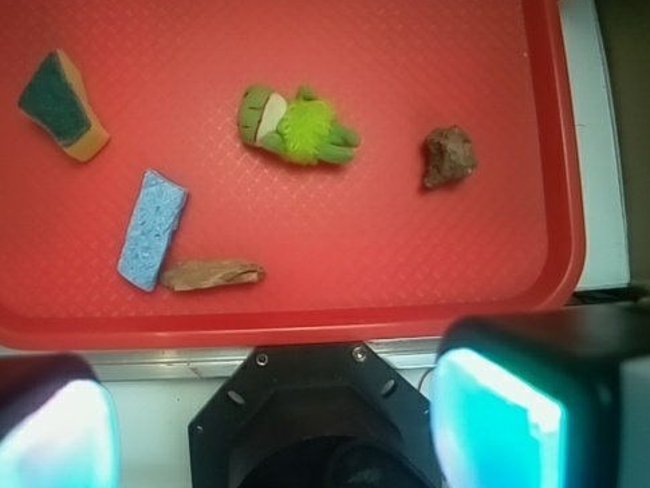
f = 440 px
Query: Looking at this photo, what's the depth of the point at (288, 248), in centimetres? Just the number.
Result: 27.8
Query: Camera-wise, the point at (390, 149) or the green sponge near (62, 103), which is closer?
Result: green sponge near (62, 103)
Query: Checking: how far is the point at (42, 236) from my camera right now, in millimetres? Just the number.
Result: 260
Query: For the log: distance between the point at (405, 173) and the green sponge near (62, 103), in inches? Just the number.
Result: 8.4
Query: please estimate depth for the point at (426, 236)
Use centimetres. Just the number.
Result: 28.9
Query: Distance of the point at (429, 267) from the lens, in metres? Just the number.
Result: 0.289
